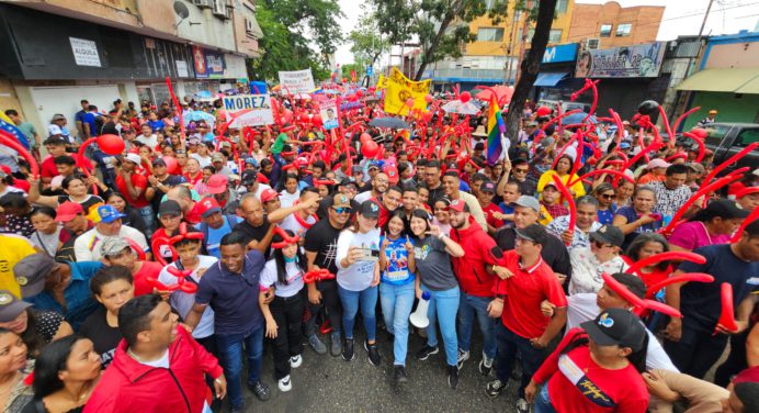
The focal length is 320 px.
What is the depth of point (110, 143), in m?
4.203
